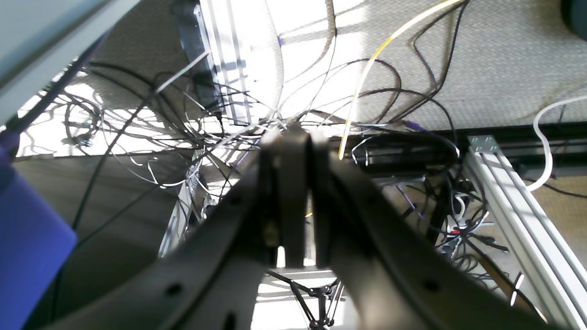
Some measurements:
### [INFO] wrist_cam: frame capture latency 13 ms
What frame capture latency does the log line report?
13 ms

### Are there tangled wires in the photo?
Yes, lots of them.

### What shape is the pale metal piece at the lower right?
It is a long, straight bar with grooves running along it.

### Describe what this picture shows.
A messy tangle of thin, mostly dark wires lies among metal rails and dark bars, with a blurry dark object in the foreground and a blue object at the left.

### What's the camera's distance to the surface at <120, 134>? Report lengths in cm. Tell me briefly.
81.0 cm, roughly.

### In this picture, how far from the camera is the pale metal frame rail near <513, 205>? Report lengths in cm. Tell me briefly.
Around 59.7 cm.

